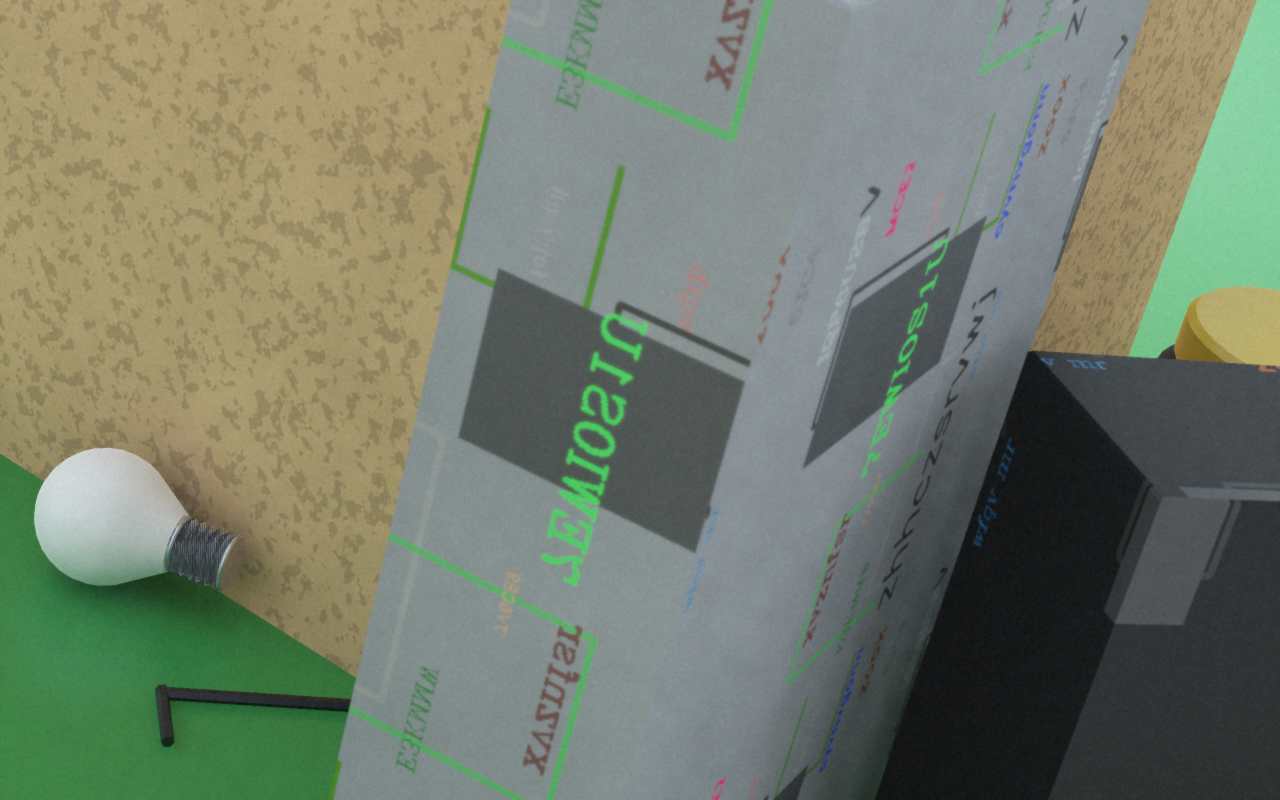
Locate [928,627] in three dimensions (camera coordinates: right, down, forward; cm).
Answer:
(7.3, 5.7, 68.1)

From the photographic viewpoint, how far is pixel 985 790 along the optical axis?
624mm

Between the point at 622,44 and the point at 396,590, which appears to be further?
the point at 396,590

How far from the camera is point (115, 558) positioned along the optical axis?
744mm

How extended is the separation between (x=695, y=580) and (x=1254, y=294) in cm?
33.2

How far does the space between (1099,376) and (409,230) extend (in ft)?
0.62

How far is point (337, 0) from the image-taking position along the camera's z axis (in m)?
0.69

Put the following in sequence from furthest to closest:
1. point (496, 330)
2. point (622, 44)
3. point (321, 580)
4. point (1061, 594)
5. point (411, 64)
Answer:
point (321, 580) → point (411, 64) → point (1061, 594) → point (496, 330) → point (622, 44)

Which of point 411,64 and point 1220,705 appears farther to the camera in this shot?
point 411,64

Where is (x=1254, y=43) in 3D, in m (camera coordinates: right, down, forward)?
(0.344, -0.199, 1.510)

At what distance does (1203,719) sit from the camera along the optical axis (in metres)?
0.60

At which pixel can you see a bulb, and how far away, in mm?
(126,525), 742 mm

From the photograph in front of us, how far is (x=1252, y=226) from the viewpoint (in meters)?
1.25

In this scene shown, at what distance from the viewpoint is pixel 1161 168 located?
3.184 feet

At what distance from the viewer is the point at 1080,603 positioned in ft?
1.94

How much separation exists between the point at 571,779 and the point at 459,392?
7.8 cm

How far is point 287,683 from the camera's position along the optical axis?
74.3cm

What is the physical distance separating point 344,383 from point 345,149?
6.5 centimetres
